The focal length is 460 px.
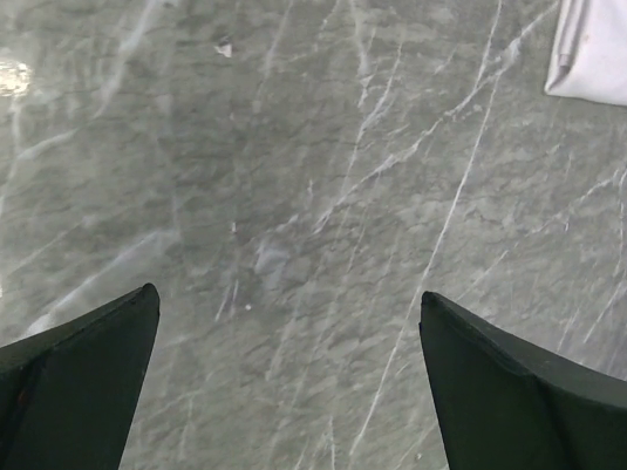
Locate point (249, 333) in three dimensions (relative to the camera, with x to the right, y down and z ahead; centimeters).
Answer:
(-4.4, 6.7, 30.8)

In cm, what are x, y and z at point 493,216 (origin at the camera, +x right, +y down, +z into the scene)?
(15.5, -1.6, 39.5)

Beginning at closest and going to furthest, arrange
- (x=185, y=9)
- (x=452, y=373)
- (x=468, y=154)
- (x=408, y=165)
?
(x=452, y=373) < (x=185, y=9) < (x=408, y=165) < (x=468, y=154)

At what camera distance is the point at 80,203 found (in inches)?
9.49

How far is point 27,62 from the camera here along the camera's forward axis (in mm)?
217

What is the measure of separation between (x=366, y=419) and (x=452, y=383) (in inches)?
11.34

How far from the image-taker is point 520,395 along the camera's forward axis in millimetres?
80

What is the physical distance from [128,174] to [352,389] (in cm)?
23.6

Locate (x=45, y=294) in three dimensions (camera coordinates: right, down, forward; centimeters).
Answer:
(-14.5, 3.2, 24.3)

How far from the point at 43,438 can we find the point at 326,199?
0.800 feet

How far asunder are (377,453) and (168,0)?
0.375m

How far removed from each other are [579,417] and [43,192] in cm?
24.8

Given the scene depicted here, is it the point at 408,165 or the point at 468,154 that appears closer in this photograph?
the point at 408,165

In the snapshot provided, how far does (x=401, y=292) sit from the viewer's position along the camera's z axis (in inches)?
14.36

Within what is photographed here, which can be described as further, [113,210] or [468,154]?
[468,154]

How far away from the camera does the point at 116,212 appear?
251 millimetres

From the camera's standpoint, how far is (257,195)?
0.288 m

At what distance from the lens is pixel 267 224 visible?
0.296 m

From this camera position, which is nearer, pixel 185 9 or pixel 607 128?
pixel 185 9

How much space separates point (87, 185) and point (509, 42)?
0.320 meters

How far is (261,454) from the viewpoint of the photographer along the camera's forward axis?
337 mm

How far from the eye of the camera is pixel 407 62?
318mm

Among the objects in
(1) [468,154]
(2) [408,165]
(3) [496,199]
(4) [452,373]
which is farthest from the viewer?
(3) [496,199]
